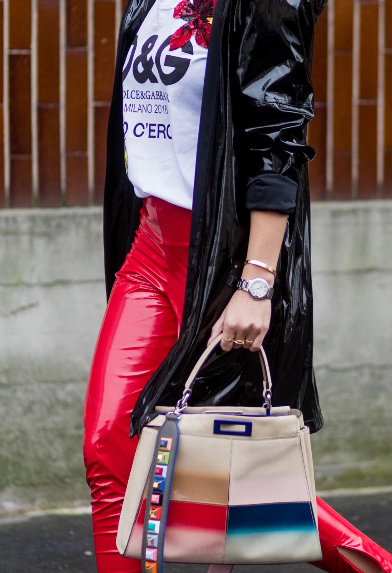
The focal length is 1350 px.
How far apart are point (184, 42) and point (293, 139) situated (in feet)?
1.14

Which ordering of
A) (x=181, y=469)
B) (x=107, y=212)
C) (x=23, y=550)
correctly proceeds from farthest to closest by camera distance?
(x=23, y=550) → (x=107, y=212) → (x=181, y=469)

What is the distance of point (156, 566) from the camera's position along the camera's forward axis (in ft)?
9.66

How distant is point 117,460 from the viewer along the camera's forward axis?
3.17m

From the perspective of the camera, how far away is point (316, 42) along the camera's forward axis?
5436mm

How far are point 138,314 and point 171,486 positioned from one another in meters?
0.48

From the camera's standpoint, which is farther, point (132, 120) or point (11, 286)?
point (11, 286)

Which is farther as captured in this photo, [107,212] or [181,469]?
[107,212]

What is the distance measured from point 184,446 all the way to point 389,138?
290 cm

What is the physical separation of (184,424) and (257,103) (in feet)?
2.42

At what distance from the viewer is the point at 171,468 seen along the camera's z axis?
293 cm

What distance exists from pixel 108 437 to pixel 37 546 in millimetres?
1759

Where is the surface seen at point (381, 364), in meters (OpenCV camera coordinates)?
(0.76, 0.32, 5.57)

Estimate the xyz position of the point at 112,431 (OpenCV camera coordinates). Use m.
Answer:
(-0.20, 0.34, 3.17)

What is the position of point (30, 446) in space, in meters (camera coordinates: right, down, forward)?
(-0.64, 0.62, 5.21)

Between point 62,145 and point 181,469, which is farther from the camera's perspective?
point 62,145

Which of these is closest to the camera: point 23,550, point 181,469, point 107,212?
point 181,469

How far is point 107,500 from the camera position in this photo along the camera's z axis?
125 inches

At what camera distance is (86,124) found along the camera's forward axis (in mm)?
5213

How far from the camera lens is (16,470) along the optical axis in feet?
17.0

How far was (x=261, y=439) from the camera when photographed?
9.81 ft

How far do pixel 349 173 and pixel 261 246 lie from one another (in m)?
2.56

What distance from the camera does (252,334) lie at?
9.92 feet
